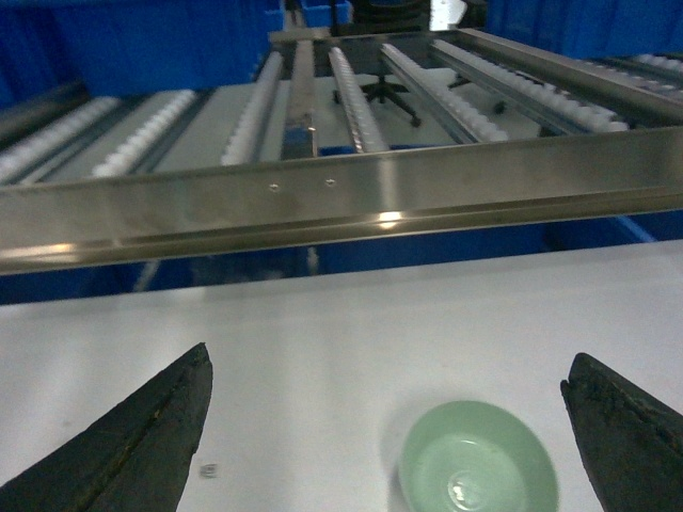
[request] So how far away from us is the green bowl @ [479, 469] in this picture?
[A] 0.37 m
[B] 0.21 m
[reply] [A]
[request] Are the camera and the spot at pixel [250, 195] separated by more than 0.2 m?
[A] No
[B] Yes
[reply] [B]
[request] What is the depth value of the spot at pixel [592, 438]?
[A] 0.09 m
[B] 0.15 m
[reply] [A]
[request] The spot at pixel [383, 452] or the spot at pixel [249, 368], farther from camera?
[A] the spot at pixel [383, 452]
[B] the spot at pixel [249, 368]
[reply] [B]
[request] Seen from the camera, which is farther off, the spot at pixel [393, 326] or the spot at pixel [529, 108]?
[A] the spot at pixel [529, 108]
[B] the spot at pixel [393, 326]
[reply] [A]
